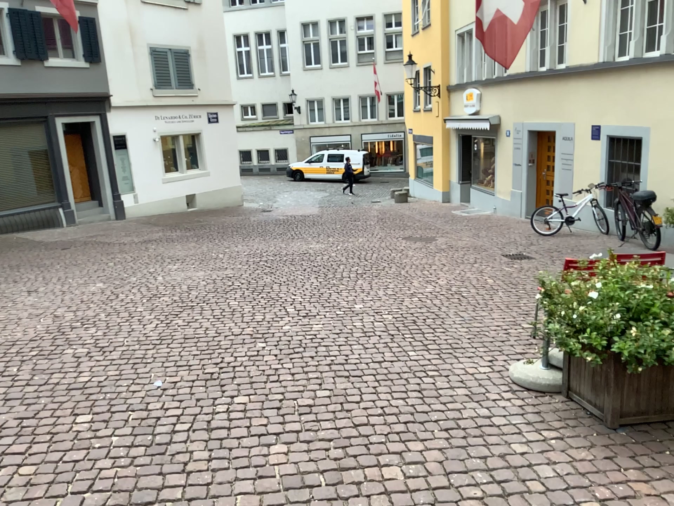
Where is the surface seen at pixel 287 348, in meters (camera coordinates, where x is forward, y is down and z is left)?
(4.85, 0.82, 0.39)

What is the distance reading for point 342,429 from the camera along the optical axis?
3.27 m

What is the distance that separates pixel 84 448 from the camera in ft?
10.1

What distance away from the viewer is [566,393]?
11.9ft

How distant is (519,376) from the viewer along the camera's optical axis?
12.6ft

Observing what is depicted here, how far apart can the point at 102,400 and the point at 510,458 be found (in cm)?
260

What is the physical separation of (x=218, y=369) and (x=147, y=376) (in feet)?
1.72

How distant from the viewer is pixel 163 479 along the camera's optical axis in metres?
2.74

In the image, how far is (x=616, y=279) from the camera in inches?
123

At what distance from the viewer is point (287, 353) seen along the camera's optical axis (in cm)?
471

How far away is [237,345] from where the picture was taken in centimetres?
495

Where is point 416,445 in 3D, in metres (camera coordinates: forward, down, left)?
(3.05, 1.05, -0.46)

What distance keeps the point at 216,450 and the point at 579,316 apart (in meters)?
2.16

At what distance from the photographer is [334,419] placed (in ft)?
11.2

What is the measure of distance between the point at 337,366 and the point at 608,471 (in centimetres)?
210

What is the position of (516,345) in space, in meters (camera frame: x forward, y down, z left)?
(4.72, 0.78, -1.57)
